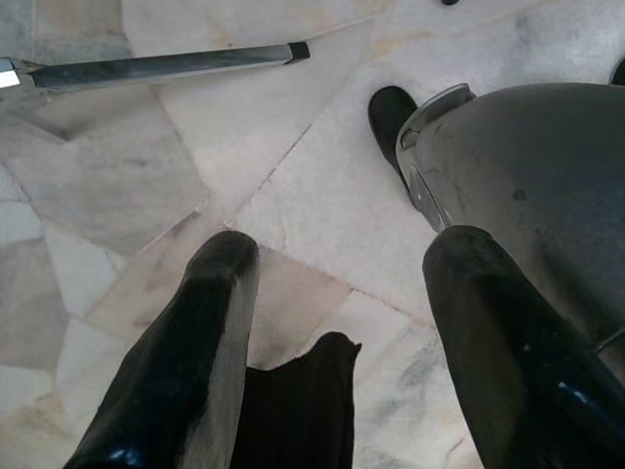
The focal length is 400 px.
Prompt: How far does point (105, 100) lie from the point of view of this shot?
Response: 59.9 centimetres

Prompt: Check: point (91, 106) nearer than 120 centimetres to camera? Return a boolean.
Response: true

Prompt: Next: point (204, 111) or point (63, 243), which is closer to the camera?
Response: point (204, 111)

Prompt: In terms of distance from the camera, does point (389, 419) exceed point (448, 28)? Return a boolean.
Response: true

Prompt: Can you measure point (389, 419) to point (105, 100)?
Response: 71.2 centimetres

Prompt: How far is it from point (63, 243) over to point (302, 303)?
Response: 42.7 centimetres

